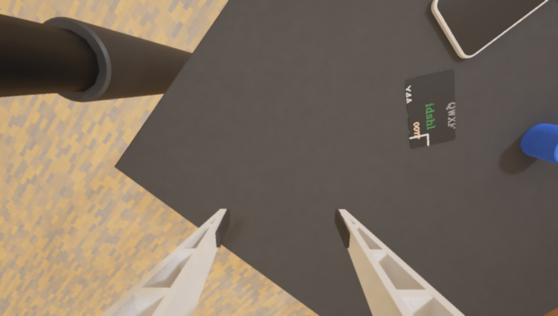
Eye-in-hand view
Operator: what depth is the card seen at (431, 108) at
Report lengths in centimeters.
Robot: Around 28.2 centimeters.
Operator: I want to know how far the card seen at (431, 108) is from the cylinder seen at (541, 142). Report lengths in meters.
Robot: Roughly 0.122 meters.
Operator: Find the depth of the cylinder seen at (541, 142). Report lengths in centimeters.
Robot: The depth is 26.5 centimeters.
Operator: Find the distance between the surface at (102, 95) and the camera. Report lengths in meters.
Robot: 0.280 meters.
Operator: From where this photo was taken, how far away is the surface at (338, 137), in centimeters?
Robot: Roughly 29.8 centimeters from the viewpoint.
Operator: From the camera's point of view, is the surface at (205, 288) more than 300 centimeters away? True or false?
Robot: False
